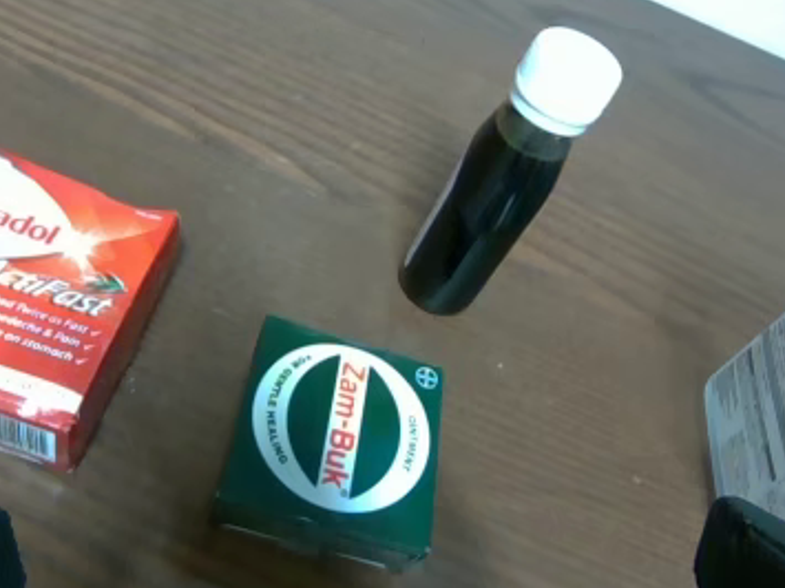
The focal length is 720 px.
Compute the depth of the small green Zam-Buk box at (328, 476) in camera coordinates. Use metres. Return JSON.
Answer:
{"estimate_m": 0.206}
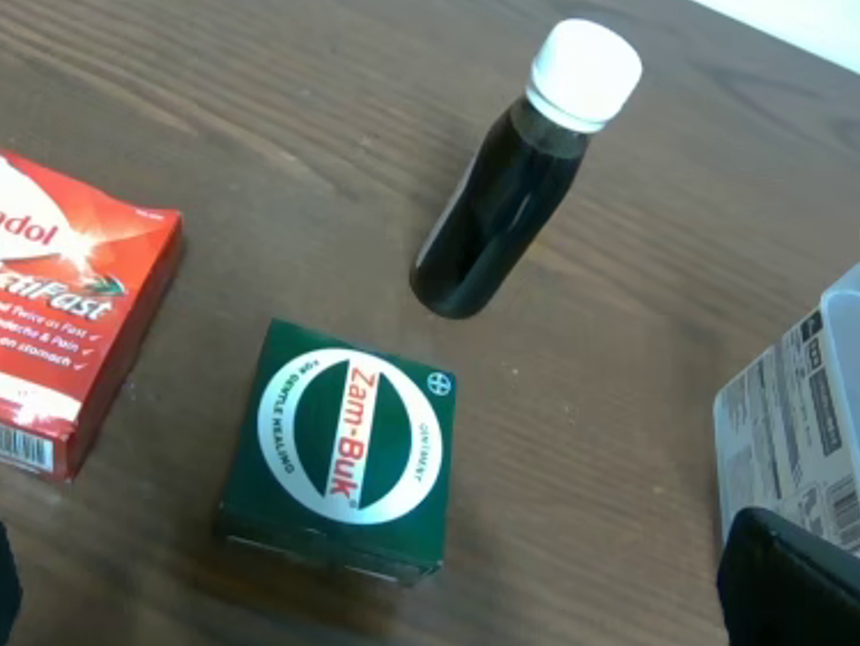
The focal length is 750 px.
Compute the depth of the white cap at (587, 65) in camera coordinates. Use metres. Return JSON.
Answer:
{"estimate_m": 0.218}
